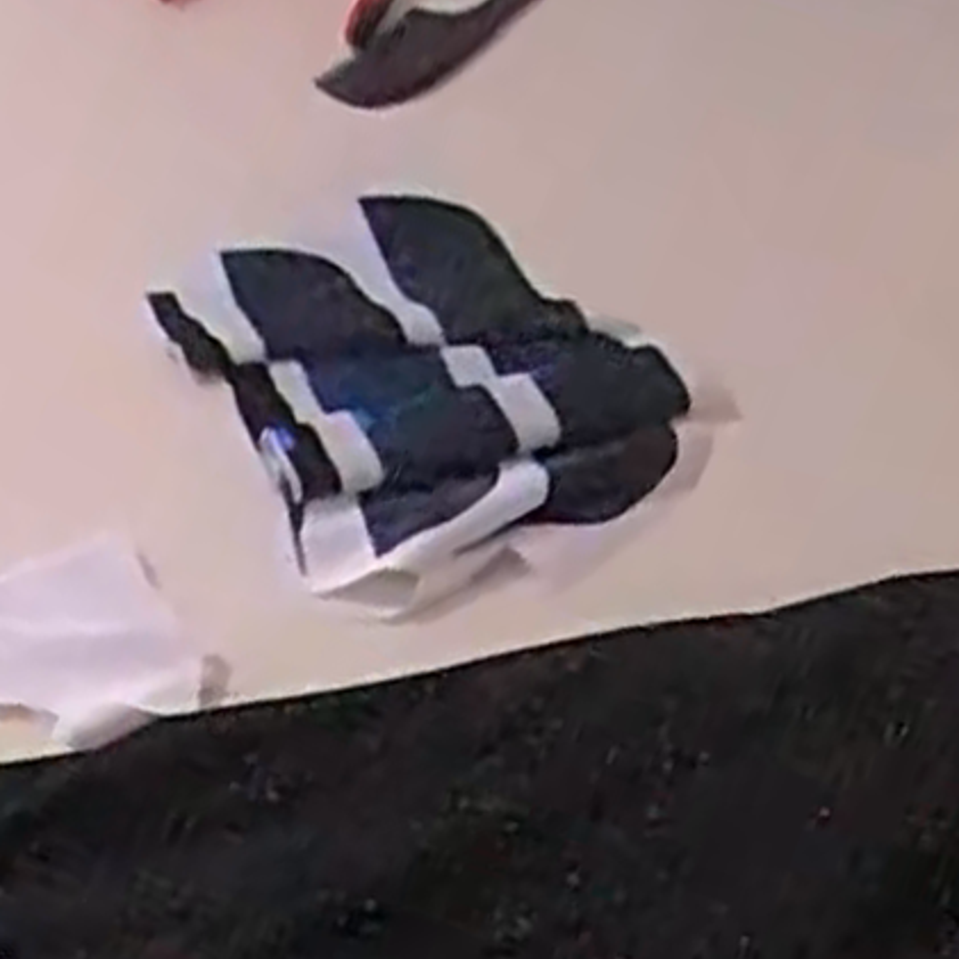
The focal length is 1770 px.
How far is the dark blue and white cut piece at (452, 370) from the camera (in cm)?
62.9
